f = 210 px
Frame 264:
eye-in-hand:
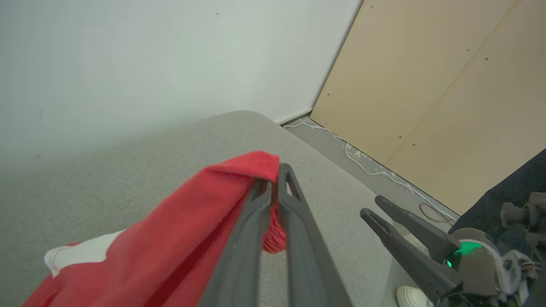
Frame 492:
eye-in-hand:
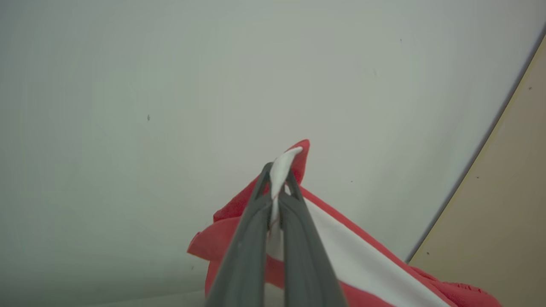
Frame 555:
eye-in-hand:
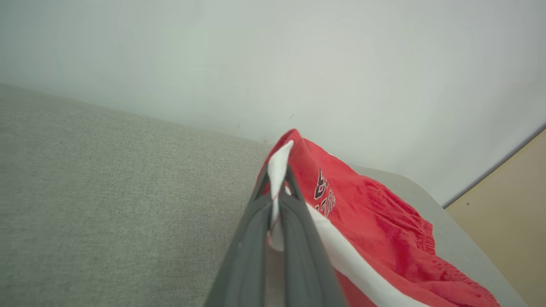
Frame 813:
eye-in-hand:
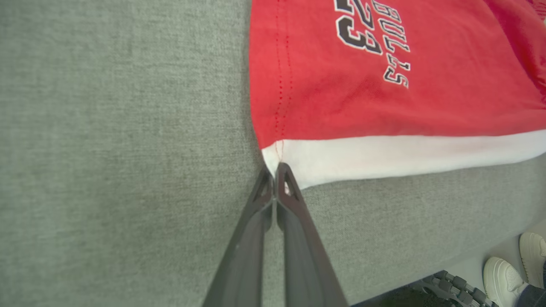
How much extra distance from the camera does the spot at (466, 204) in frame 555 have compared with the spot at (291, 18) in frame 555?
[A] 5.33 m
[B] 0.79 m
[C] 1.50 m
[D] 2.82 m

[B] 0.79 m

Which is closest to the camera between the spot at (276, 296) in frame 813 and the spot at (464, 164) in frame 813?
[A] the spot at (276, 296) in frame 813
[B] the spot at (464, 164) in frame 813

[A] the spot at (276, 296) in frame 813

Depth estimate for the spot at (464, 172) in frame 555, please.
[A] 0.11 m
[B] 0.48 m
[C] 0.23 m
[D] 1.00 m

[D] 1.00 m

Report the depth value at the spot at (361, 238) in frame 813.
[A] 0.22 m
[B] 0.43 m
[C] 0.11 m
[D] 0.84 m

[C] 0.11 m

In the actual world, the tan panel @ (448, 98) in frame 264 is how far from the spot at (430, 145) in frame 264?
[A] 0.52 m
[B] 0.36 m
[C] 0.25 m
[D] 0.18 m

[C] 0.25 m

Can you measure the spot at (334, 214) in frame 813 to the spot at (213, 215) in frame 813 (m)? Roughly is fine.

0.06 m.

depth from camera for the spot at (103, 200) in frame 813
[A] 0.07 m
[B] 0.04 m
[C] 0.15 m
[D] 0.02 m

[A] 0.07 m

